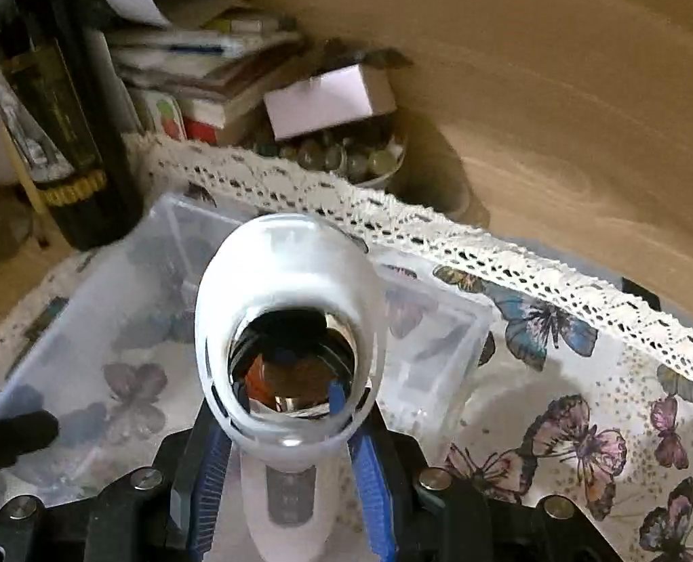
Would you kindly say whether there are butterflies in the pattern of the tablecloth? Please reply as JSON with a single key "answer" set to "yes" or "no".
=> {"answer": "yes"}
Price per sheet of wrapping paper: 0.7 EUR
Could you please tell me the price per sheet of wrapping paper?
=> 0.7 EUR
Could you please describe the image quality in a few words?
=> Somewhat soft and grainy
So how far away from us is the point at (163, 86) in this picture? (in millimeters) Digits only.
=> 236
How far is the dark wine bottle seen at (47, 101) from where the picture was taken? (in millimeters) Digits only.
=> 187
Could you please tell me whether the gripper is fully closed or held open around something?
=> Held open around an object
